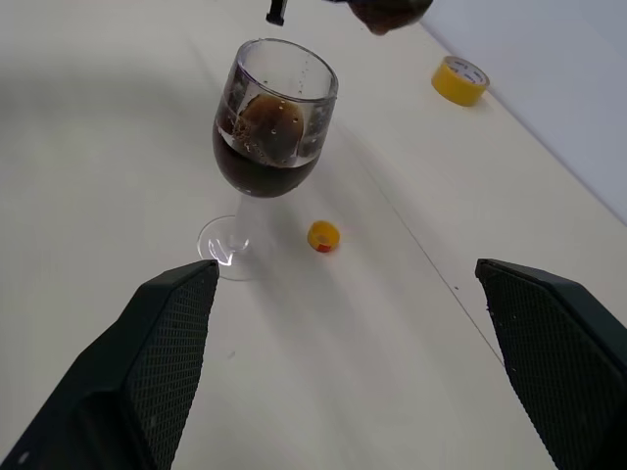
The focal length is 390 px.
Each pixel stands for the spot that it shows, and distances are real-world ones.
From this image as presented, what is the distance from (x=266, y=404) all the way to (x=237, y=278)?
0.103 meters

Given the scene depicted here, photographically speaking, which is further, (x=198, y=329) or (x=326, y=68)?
(x=326, y=68)

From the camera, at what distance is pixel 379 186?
45.8 centimetres

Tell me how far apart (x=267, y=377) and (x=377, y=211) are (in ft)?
0.735

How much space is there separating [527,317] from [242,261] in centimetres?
27.3

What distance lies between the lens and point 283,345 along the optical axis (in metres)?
0.302

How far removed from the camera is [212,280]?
0.101 m

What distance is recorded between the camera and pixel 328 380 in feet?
0.971

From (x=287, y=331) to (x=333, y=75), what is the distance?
193 millimetres

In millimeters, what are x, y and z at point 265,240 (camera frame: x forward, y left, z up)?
(356, 39, -6)

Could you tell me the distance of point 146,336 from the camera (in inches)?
2.56

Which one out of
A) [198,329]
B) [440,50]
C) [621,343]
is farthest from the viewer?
[440,50]

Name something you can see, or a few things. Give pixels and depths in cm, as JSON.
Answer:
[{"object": "small yellow cap", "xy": [323, 236], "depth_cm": 36.5}]

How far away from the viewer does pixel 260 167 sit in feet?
0.768

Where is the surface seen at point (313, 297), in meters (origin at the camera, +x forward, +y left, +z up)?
(0.337, -0.004, -0.055)

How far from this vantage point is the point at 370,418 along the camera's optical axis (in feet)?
0.943

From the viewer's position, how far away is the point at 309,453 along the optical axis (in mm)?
260
